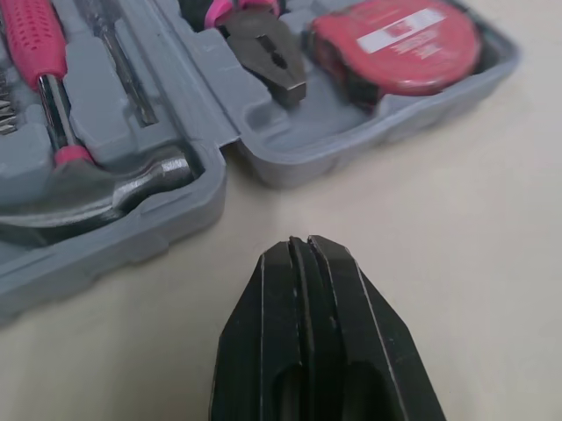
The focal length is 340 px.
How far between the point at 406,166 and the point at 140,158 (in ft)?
0.319

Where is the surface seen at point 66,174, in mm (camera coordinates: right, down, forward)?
(-66, -12, 105)

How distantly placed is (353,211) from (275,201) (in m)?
0.029

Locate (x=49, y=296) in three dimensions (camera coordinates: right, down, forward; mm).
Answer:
(-69, 24, 101)

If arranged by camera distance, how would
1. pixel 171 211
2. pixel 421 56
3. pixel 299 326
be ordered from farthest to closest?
pixel 421 56 > pixel 171 211 > pixel 299 326

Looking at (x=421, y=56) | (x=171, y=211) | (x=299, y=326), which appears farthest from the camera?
(x=421, y=56)

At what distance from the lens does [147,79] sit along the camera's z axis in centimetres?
13.1

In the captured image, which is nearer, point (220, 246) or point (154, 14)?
point (220, 246)

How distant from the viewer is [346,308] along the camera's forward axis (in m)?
0.064

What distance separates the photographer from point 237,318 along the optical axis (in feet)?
0.209

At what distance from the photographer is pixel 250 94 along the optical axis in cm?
12.4

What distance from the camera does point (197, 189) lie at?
0.337 ft

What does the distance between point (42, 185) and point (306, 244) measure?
8.6 centimetres

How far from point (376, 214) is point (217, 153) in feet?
0.195

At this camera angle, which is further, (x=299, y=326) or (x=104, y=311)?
(x=104, y=311)

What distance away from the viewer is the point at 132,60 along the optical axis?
13.6 cm

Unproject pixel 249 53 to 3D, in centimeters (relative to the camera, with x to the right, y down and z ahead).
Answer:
(-1.3, -6.3, 13.5)

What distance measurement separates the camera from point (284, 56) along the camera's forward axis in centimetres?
13.3

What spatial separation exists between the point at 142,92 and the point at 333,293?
0.108m

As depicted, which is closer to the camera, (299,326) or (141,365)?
(299,326)

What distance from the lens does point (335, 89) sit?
14.2cm

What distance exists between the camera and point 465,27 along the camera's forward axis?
13.2 cm

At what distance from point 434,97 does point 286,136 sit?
0.177 ft
